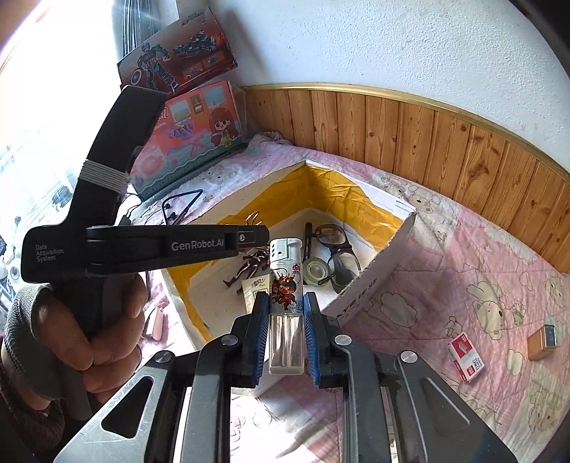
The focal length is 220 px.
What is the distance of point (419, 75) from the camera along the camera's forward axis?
0.31 m

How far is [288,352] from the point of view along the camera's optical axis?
0.11 m

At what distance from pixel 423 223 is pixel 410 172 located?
0.582 feet

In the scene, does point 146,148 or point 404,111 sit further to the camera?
point 146,148

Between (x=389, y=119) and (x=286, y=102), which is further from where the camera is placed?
(x=286, y=102)

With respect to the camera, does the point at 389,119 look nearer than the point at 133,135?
No

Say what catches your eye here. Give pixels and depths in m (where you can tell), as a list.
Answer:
- lighter [286,285]: 0.121 m
- small brown box [543,342]

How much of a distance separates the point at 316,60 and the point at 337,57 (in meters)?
0.07

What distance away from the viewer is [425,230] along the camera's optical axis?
37.5cm

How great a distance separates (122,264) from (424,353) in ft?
1.09

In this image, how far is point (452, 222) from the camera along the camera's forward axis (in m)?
0.38

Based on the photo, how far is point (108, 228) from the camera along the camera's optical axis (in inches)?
2.58

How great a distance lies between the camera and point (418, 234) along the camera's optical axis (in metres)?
0.37

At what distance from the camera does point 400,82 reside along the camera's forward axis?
354 mm

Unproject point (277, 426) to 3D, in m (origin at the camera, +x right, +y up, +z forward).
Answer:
(-0.009, -0.222, 0.195)

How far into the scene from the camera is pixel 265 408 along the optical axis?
21.3 cm

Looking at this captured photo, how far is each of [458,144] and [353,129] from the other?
29.2 centimetres

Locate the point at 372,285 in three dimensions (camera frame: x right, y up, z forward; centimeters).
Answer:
(10.6, -5.3, 24.8)
